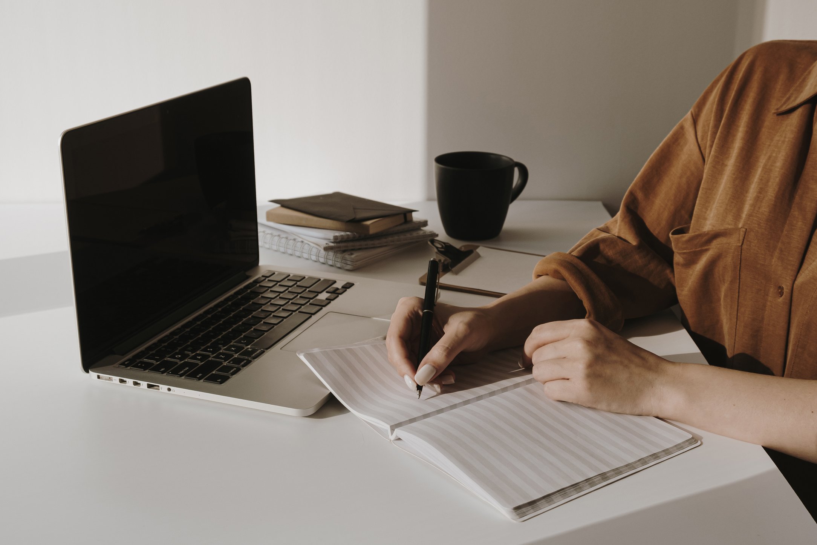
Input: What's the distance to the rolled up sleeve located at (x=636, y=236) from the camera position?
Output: 0.970 m
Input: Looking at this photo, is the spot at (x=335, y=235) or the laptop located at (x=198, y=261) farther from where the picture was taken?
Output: the spot at (x=335, y=235)
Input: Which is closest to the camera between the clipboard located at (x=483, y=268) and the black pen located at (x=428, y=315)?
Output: the black pen
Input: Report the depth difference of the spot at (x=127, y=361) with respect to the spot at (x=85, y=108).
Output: -0.637 m
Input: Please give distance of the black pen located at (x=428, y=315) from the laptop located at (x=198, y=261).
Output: 0.260 m
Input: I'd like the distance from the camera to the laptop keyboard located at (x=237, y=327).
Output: 0.908 m
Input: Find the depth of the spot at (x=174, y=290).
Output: 0.917 m
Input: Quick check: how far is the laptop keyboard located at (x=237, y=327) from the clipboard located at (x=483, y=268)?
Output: 0.330 m
